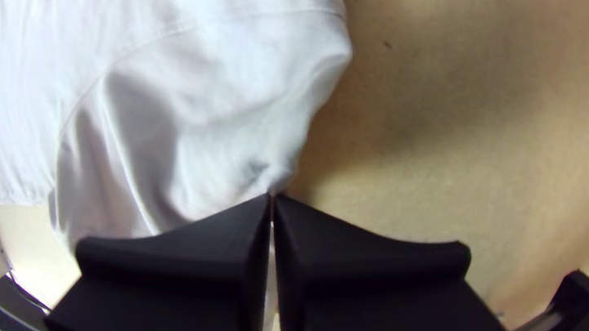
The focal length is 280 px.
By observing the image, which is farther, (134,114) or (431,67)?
(134,114)

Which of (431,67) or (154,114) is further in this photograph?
(154,114)

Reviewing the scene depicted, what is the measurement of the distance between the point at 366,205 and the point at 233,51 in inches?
3.51

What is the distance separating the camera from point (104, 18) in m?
0.111

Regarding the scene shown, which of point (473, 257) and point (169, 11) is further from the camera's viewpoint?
point (473, 257)

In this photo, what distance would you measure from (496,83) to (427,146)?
0.144ft

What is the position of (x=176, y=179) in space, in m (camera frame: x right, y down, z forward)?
(-0.059, 0.008, 0.132)

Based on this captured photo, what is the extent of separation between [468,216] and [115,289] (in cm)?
14.4

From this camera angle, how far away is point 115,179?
140 millimetres

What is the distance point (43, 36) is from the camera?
0.120 meters

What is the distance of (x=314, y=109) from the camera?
0.345 ft

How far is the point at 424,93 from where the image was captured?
10.5 centimetres

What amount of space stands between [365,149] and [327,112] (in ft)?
0.074

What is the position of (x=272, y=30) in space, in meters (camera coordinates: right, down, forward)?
(-0.008, -0.051, 0.097)

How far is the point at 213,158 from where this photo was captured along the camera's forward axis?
0.121 m

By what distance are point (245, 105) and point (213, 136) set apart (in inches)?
0.85

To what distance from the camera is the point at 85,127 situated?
130 mm

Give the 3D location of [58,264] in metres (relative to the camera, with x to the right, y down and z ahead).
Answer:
(-0.254, 0.123, 0.215)

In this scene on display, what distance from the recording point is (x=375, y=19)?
0.097 meters

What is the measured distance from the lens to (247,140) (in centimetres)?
11.4
